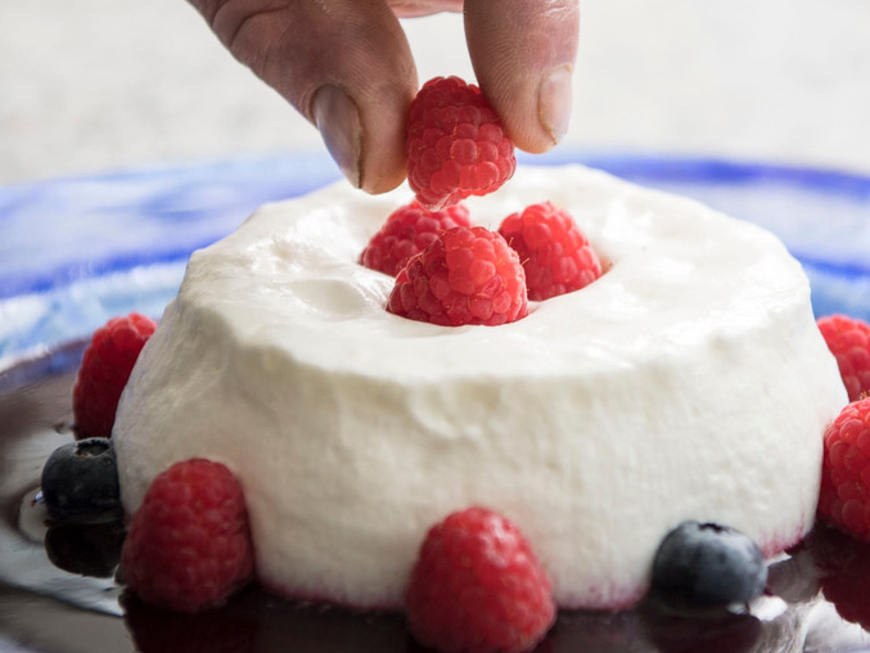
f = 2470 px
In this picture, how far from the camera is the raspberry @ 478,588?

35.3 cm

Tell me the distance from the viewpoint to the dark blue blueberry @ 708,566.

37.0 cm

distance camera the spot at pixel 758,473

39.0 cm

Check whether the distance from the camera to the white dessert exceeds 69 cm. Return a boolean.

false

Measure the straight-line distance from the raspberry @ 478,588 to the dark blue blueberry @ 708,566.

3.9 cm

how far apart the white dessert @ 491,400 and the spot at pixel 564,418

1.2 cm

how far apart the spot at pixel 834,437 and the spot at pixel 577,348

5.0 cm

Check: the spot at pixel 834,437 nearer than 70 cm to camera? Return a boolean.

true

